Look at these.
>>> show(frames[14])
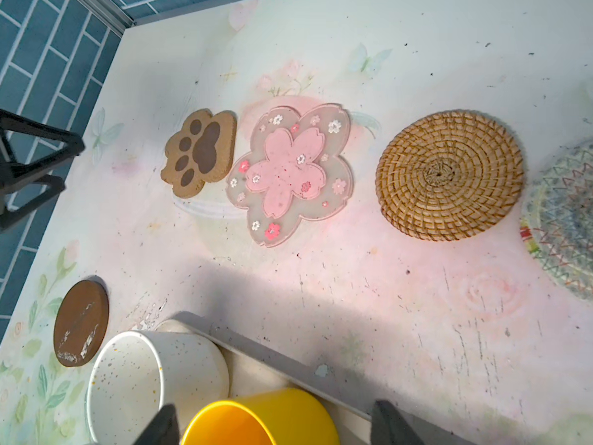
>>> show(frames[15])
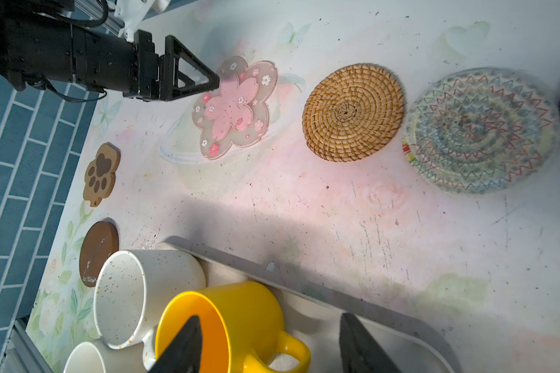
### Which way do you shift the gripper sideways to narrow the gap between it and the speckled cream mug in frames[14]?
left

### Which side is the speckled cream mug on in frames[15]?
left

